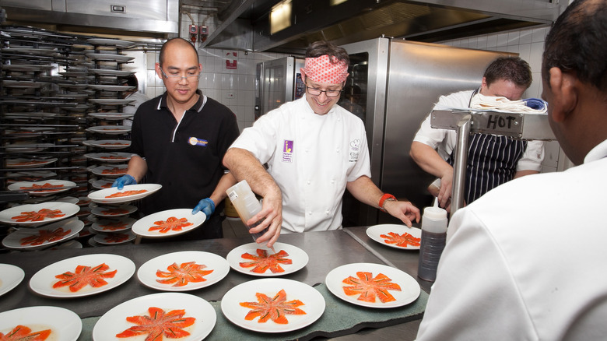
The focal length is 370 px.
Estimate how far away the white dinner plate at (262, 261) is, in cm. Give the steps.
Opposite edges: (226, 260), (309, 258)
Real size ~ 31.0 cm
Apparent size = sqrt((309 - 226)**2 + (260 - 258)**2) = 83 px
Depth = focal length * real size / apparent size = 370 * 31.0 / 83 = 138.2 cm
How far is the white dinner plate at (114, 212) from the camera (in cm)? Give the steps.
Opposite edges: (90, 211), (137, 210)
Real size ~ 32.3 cm
Apparent size = sqrt((137 - 90)**2 + (211 - 210)**2) = 47 px
Depth = focal length * real size / apparent size = 370 * 32.3 / 47 = 254.3 cm
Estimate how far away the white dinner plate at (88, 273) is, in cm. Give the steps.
Opposite edges: (30, 288), (135, 264)
Real size ~ 35.6 cm
Apparent size = sqrt((135 - 30)**2 + (288 - 264)**2) = 108 px
Depth = focal length * real size / apparent size = 370 * 35.6 / 108 = 122.0 cm
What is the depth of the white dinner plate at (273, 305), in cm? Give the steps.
Opposite edges: (220, 305), (325, 305)
Real size ~ 30.8 cm
Apparent size = 325 - 220 = 105 px
Depth = focal length * real size / apparent size = 370 * 30.8 / 105 = 108.5 cm
